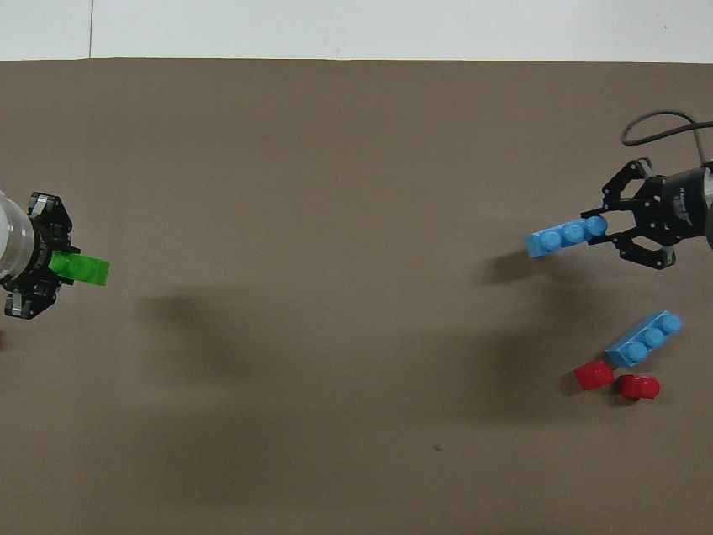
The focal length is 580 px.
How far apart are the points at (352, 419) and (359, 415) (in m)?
0.01
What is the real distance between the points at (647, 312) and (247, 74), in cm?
70.2
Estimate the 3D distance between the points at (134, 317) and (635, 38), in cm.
89.2
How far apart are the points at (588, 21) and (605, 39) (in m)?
0.04
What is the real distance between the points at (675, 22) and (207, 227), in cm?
80.7
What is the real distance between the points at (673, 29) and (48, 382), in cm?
110.5
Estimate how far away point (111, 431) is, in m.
0.84
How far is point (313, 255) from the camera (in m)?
0.87
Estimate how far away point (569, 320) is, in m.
0.85
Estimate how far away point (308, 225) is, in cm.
87.6
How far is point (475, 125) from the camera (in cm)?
88.9
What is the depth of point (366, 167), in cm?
88.3
